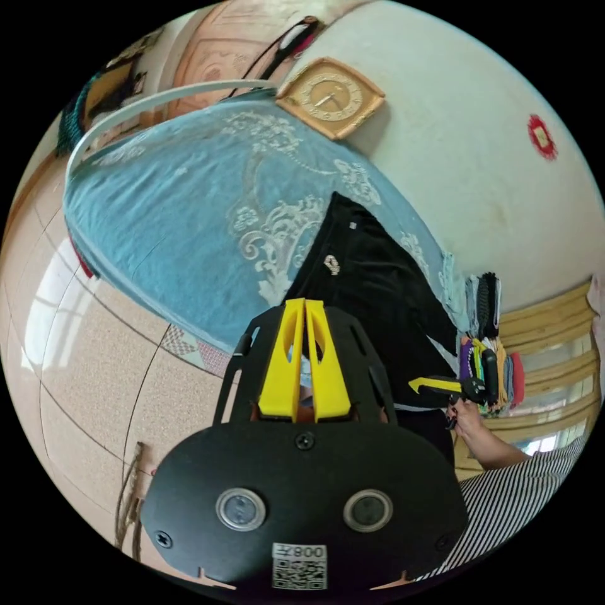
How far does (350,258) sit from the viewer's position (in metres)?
0.484

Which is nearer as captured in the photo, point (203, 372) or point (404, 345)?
point (404, 345)

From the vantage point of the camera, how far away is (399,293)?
21.77 inches

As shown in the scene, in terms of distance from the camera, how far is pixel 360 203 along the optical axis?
64.5cm

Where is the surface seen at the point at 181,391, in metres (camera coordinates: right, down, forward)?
(-0.637, 0.436, 0.726)

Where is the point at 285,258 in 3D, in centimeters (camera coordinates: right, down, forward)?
(-4.4, -11.1, 39.2)

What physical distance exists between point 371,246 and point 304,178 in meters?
0.323

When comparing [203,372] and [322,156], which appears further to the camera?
[203,372]

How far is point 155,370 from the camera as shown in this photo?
0.678 meters

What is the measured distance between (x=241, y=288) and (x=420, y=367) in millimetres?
685

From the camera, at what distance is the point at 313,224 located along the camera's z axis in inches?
18.50

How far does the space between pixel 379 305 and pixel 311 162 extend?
59.0 cm

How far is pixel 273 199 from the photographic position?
0.417 meters

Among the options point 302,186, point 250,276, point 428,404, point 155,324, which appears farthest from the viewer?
point 155,324

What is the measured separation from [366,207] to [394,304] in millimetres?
440

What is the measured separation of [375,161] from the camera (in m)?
0.866

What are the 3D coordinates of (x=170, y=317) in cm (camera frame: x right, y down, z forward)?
(-26.4, 2.0, 29.0)

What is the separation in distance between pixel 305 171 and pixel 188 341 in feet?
3.075

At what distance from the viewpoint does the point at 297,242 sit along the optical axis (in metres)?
0.422

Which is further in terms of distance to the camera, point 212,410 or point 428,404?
point 212,410

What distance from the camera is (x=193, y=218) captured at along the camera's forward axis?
29.7cm

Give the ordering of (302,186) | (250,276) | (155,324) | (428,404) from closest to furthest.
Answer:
(250,276)
(302,186)
(428,404)
(155,324)

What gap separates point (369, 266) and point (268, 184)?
0.385 meters
